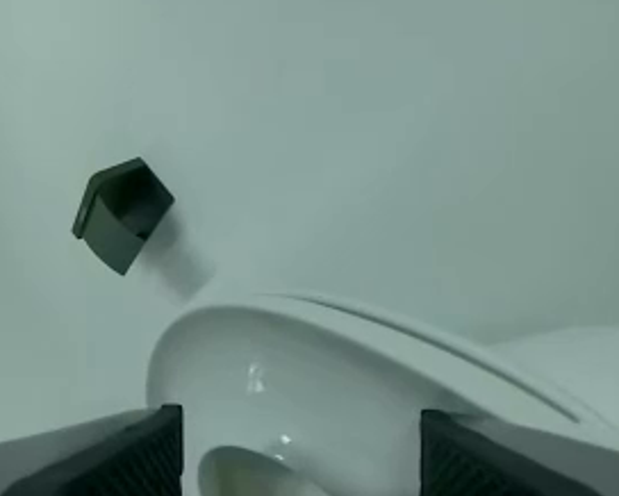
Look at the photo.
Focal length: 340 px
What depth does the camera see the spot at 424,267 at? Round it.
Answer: about 0.44 m
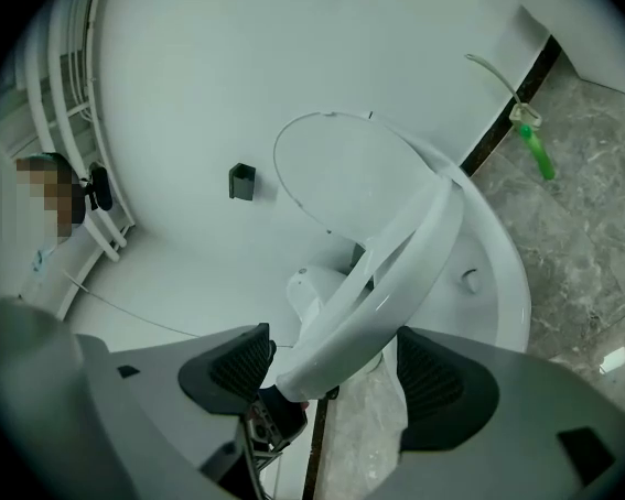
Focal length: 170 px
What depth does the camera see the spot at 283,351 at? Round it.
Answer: about 1.35 m
